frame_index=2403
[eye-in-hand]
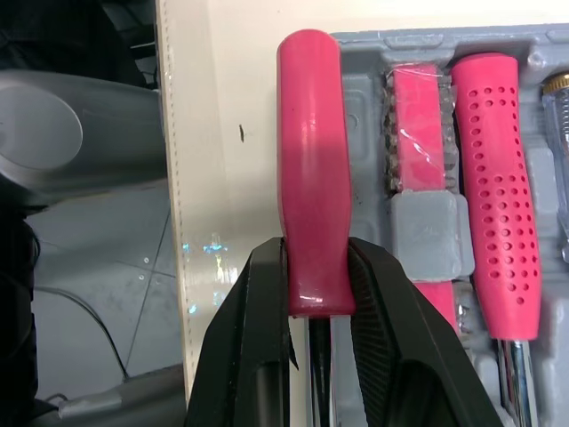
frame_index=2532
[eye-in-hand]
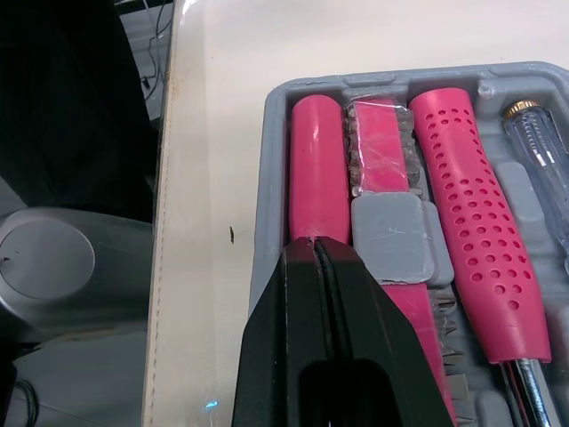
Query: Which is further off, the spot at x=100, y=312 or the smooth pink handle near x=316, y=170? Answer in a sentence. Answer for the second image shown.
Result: Of the spot at x=100, y=312 and the smooth pink handle near x=316, y=170, the more remote from the camera is the spot at x=100, y=312.
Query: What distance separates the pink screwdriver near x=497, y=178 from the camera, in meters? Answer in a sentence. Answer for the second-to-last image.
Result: The depth of the pink screwdriver near x=497, y=178 is 0.119 meters.
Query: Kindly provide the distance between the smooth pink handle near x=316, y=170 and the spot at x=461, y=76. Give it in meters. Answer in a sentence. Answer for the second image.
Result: From the smooth pink handle near x=316, y=170 to the spot at x=461, y=76 it is 0.072 meters.
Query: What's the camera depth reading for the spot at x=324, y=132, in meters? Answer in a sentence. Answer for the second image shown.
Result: The depth at the spot at x=324, y=132 is 0.130 meters.
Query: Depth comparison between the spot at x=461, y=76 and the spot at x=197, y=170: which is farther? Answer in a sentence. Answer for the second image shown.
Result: For the spot at x=461, y=76 versus the spot at x=197, y=170, the deeper object is the spot at x=197, y=170.
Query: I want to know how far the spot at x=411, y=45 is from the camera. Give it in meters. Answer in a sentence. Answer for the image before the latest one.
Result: Along the camera's viewing axis, the spot at x=411, y=45 is 0.123 meters out.
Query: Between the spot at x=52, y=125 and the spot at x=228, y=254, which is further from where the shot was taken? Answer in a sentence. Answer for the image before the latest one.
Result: In terms of distance to the camera, between the spot at x=228, y=254 and the spot at x=52, y=125 the larger belongs to the spot at x=52, y=125.
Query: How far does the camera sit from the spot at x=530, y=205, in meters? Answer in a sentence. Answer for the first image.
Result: The depth at the spot at x=530, y=205 is 0.116 meters.
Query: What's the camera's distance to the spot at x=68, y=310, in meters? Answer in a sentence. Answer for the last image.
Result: The depth of the spot at x=68, y=310 is 0.242 meters.
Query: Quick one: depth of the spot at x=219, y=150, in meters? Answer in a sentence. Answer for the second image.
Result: Along the camera's viewing axis, the spot at x=219, y=150 is 0.163 meters out.
